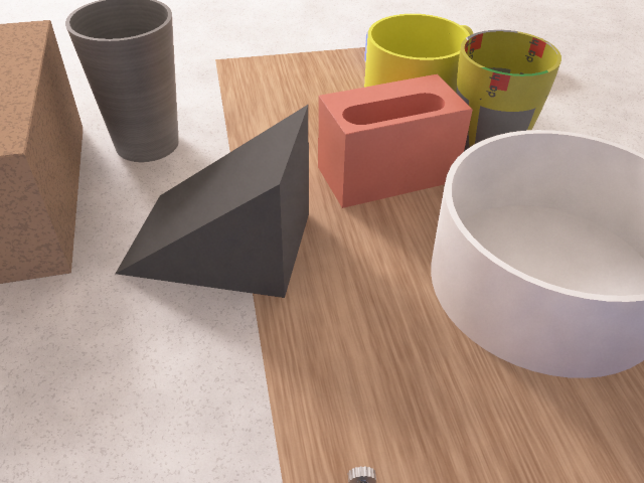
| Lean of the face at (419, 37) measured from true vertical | 0 deg |
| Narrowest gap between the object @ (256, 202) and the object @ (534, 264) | 9.4 centimetres |
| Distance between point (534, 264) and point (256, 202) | 20.4 centimetres |
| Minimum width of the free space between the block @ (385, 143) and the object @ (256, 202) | 2.7 centimetres |
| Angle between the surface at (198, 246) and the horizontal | 90 deg |
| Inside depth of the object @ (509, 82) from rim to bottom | 9.0 centimetres |
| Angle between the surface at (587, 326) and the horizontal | 89 deg |
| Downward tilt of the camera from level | 44 deg |
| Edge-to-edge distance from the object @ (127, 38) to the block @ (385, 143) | 11.8 centimetres |
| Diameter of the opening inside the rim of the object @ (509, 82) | 7.0 centimetres |
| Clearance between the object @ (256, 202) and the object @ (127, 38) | 4.8 centimetres |
